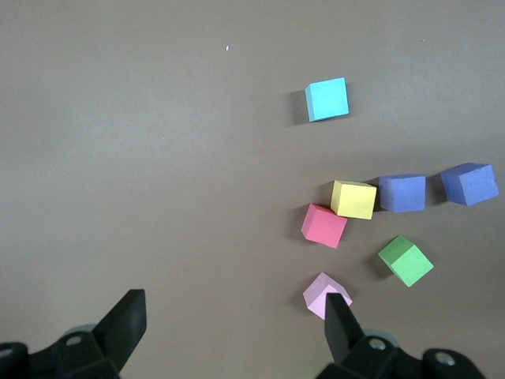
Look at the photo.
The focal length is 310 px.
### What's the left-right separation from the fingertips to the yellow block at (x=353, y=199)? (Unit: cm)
19 cm right

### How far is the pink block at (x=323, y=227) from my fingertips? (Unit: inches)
16 in

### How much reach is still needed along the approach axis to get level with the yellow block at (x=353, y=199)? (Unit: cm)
39 cm

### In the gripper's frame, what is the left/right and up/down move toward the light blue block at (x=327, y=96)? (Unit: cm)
13 cm right / 19 cm up

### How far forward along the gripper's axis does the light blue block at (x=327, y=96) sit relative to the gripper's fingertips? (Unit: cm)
38 cm

